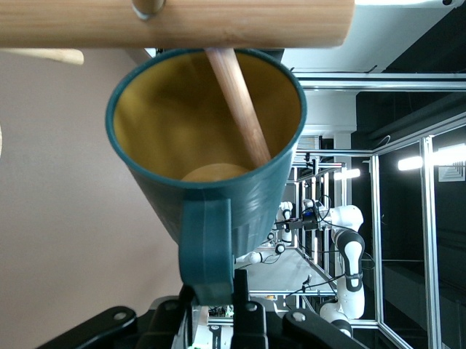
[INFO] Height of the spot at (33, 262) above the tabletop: 0 mm.
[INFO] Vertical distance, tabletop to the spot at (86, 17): 212 mm.
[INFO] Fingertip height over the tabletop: 244 mm.
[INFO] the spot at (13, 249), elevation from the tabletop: 0 mm.
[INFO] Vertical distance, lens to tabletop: 260 mm.
